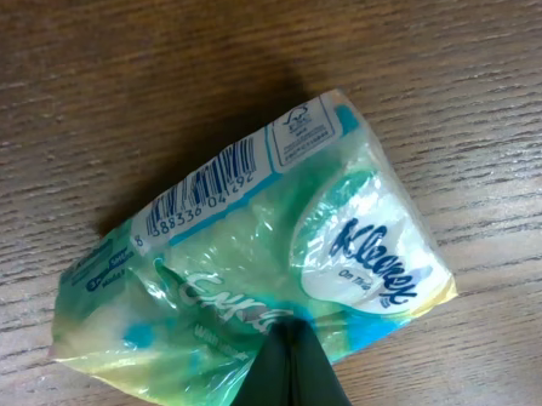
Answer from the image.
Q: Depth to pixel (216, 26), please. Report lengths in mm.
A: About 80 mm.
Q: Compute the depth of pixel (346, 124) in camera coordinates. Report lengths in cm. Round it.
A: 7 cm or so.
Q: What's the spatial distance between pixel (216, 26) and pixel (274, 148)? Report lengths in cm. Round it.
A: Roughly 3 cm.
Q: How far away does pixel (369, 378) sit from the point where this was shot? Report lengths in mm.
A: Depth: 129 mm.
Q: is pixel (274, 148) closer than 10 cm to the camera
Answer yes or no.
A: yes
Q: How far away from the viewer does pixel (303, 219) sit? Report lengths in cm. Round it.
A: Pixel (303, 219) sits about 7 cm away.
